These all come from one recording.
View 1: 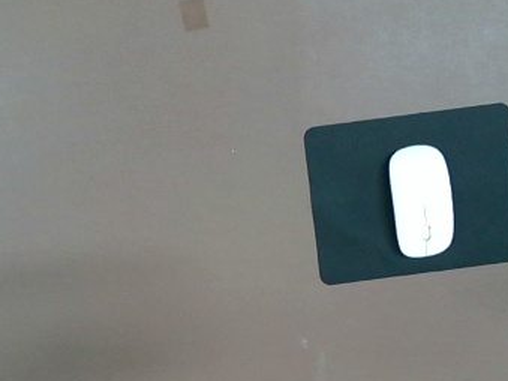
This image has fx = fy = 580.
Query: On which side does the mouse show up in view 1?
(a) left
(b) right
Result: b
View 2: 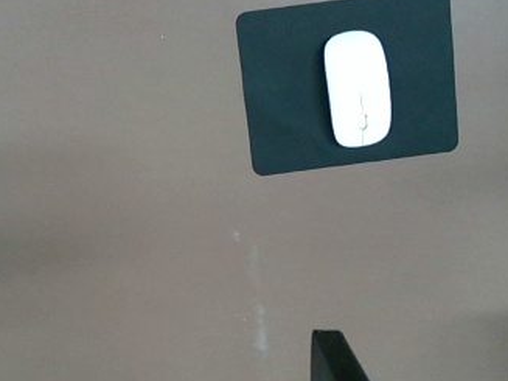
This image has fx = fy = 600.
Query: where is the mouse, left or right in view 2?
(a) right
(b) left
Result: a
